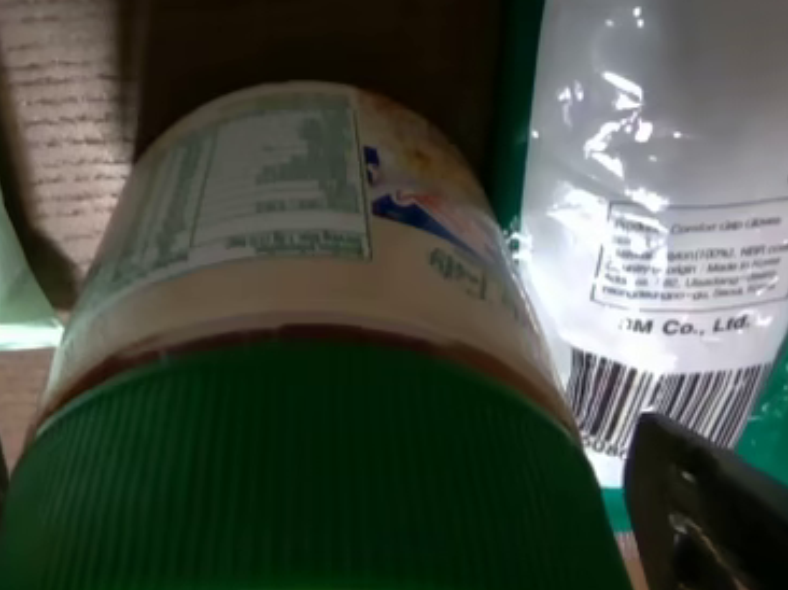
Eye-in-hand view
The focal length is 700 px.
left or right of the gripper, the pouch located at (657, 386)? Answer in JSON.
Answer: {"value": "right"}
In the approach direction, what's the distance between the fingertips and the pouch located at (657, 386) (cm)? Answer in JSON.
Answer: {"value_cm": 3.7}
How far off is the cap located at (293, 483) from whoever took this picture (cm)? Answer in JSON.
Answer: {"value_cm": 5.2}
